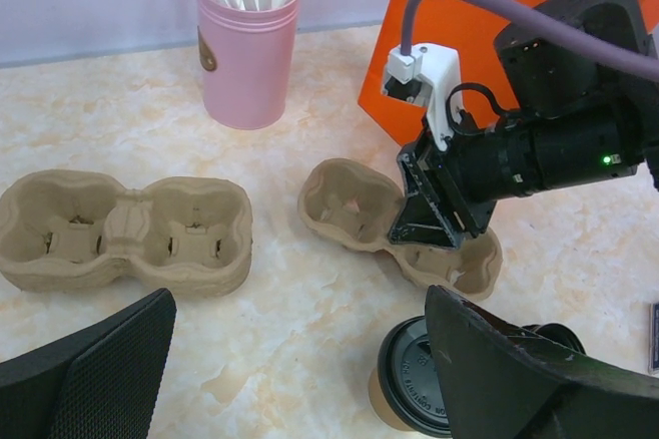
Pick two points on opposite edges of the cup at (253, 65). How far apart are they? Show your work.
True size ≈ 10.0 cm
Edge pixels: (201, 65), (290, 65)
Size in pixels = 290 - 201 = 89 px
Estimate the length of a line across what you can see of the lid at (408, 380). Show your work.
True size ≈ 7.6 cm
Edge pixels: (396, 326), (421, 432)
Size in pixels = sqrt((421 - 396)^2 + (432 - 326)^2) = 109 px
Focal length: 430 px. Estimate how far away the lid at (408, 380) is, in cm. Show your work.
Distance = focal length * true size / size in pixels = 430 * 7.6 / 109 = 30.0 cm
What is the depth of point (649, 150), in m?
0.243
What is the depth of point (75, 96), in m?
0.531
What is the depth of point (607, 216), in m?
0.550
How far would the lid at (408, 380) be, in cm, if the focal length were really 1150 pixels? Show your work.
Distance = focal length * true size / size in pixels = 1150 * 7.6 / 109 = 80.2 cm
